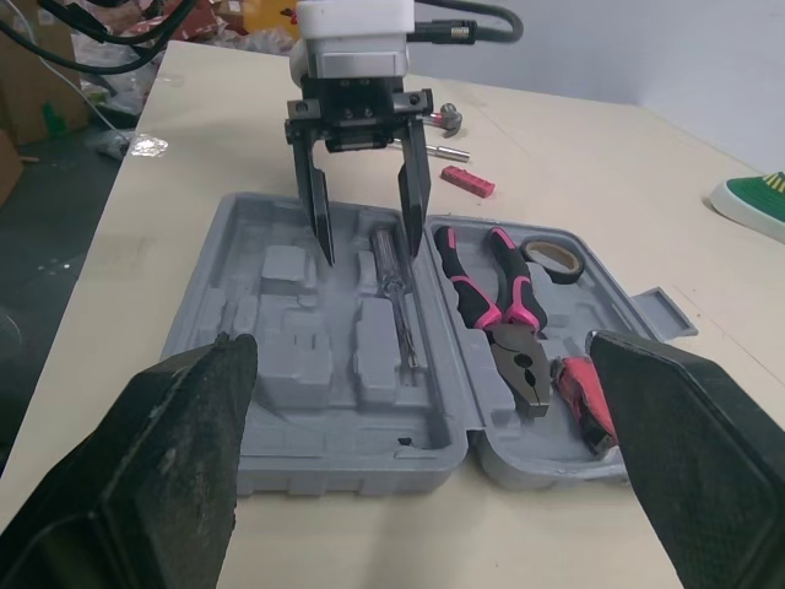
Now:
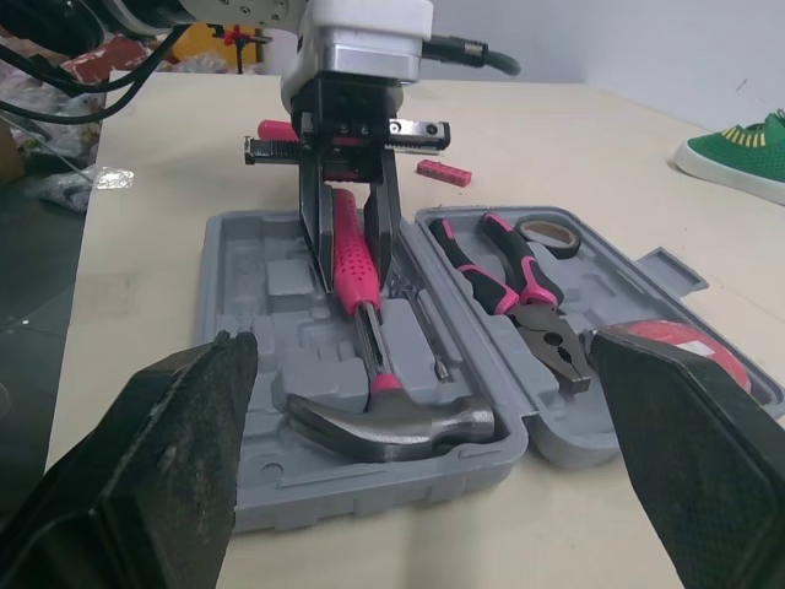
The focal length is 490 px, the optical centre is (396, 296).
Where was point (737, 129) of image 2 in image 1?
[779, 176]
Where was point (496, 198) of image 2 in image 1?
[508, 213]
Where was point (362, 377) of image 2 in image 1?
[327, 367]
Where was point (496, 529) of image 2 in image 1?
[420, 531]
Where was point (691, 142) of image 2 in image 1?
[729, 183]
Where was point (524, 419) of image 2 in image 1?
[470, 432]
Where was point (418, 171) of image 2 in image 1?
[443, 176]
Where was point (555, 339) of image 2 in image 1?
[524, 361]
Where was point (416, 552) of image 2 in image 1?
[339, 538]
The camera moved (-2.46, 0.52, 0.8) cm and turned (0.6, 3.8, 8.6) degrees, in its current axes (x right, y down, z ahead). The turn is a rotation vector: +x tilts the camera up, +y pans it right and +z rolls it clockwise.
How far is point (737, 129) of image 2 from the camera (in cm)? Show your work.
Match in image 1: (779, 176)
Lens distortion: small
Corrected for the turn = (779, 176) rotated by (-0.6, -3.8, -8.6) degrees = (708, 136)
Parallax in x = 708 - 737 = -29 px
Pixels from centre = 708 - 396 = 312 px
Depth = (focal length * move right - pixels from centre * move ahead) / parallax = (490 * (-2.46) - 312 * 0.8) / (-29) = (-1205.4 - 249.6) / (-29) = -1455 / (-29) = 50.2 cm
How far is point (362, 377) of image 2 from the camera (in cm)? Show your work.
Match in image 1: (327, 367)
Lens distortion: small
Corrected for the turn = (327, 367) rotated by (-0.6, -3.8, -8.6) degrees = (305, 385)
Parallax in x = 305 - 362 = -57 px
Pixels from centre = 305 - 396 = -91 px
Depth = (focal length * move right - pixels from centre * move ahead) / parallax = (490 * (-2.46) - (-91) * 0.8) / (-57) = (-1205.4 - (-72.8)) / (-57) = -1132.6 / (-57) = 19.9 cm
